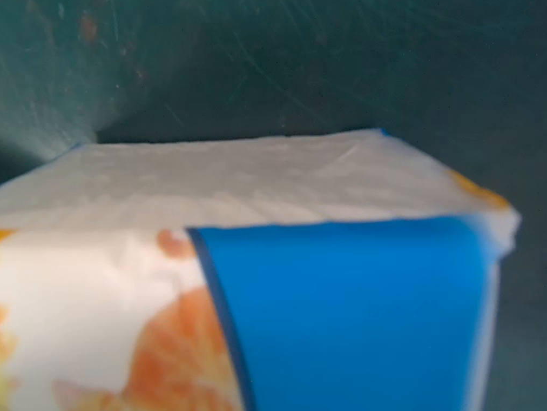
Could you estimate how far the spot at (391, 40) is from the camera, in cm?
About 11 centimeters
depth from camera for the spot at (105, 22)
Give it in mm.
About 100 millimeters
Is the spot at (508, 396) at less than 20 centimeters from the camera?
Yes
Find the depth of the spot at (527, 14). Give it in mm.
About 106 millimeters
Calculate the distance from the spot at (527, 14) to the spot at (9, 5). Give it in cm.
About 15 centimeters
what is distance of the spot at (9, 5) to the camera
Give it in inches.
About 4 inches
